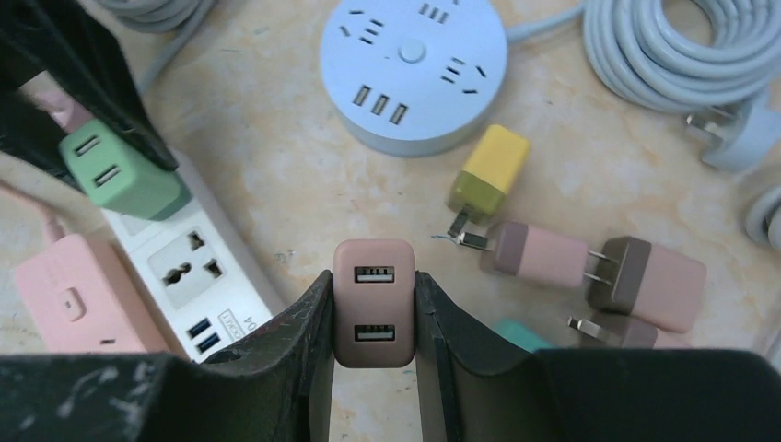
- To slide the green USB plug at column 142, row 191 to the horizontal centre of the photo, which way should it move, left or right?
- Right.
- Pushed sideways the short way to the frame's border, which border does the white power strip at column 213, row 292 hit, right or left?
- Left.
